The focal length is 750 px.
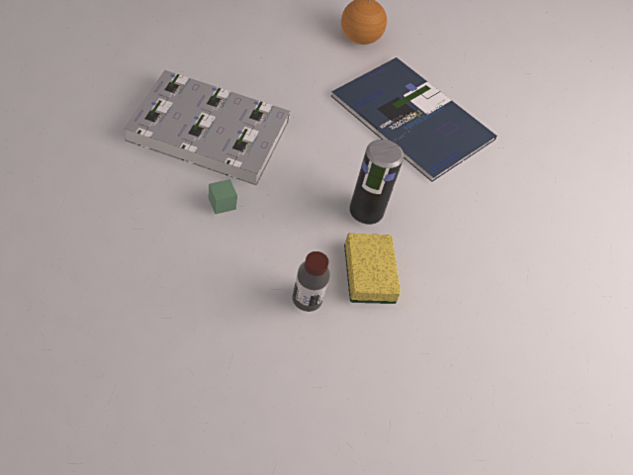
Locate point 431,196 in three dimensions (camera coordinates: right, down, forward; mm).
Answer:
(180, -64, 1173)

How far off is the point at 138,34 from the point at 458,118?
1.891 feet

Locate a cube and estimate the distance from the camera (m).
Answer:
(223, 196), 1.069 m

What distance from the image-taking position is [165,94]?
118.5cm

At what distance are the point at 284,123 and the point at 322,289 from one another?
0.344 m

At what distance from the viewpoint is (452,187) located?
1.191 metres

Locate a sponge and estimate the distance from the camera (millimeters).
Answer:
[371, 268], 1036 millimeters

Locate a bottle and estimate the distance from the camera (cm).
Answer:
(312, 282), 96.0 cm

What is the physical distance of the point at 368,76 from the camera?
1.307 meters

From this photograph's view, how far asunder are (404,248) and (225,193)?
0.274 metres

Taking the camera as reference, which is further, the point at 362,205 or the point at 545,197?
the point at 545,197

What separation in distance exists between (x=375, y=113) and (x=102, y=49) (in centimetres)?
48.0

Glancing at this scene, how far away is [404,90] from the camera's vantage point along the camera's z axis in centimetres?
129.9

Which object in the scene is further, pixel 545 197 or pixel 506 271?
pixel 545 197

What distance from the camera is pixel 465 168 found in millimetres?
1221

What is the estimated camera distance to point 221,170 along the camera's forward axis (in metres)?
1.135

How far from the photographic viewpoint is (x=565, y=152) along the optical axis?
127.8 centimetres

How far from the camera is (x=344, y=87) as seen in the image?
1.281 metres

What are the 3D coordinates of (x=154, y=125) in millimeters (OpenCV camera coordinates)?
(-249, -173, 1141)

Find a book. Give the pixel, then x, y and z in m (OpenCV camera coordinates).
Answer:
(208, 127), at (-0.169, -0.172, 1.155)
